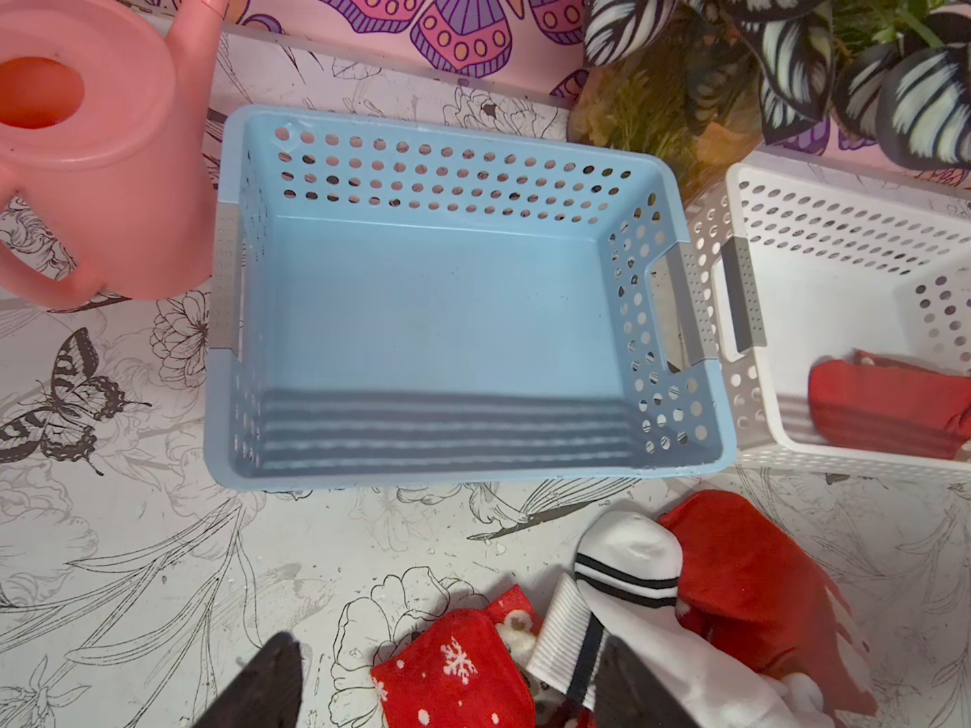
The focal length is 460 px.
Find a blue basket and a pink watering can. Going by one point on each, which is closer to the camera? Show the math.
Blue basket: pixel (438, 339), depth ≈ 34.1 cm
Pink watering can: pixel (78, 97), depth ≈ 21.6 cm
Depths: 21.6 < 34.1
Answer: pink watering can
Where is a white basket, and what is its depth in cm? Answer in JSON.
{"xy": [843, 263], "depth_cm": 44.1}
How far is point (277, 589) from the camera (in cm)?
27.6
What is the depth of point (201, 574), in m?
0.270
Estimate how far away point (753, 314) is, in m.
0.309
